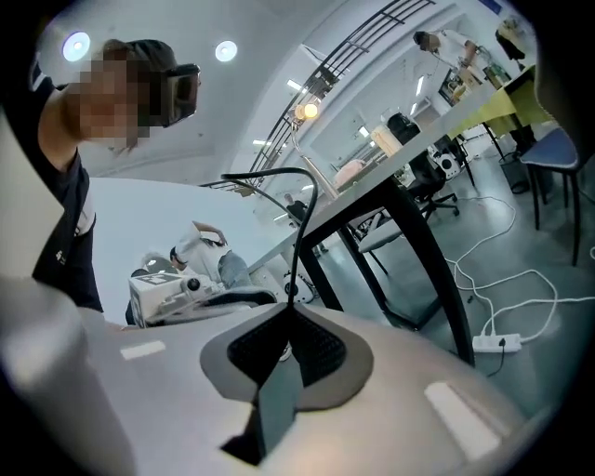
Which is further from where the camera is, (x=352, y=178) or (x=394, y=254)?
(x=394, y=254)

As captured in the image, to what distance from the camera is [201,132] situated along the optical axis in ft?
12.481

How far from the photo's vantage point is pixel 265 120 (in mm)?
4622

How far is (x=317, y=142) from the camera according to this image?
10.281ft

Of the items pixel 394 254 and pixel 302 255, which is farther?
pixel 394 254

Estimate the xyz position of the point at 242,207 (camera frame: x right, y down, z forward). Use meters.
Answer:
(-0.904, -0.473, 2.382)

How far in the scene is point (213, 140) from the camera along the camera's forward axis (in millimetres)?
4391

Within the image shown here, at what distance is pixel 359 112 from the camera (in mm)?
2754

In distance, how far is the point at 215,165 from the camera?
550.3 centimetres

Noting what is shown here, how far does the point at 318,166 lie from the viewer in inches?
124.71

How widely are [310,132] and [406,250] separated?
312.8 centimetres

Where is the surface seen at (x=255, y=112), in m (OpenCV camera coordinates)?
(-1.247, -3.977, 3.669)

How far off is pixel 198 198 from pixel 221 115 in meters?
3.885

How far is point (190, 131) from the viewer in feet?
11.555

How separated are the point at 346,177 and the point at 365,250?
0.472m

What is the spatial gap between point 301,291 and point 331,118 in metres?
3.370

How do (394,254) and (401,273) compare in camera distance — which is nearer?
(401,273)

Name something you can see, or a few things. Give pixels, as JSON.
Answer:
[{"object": "white power strip", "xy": [496, 343]}, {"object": "cord", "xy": [301, 231]}]
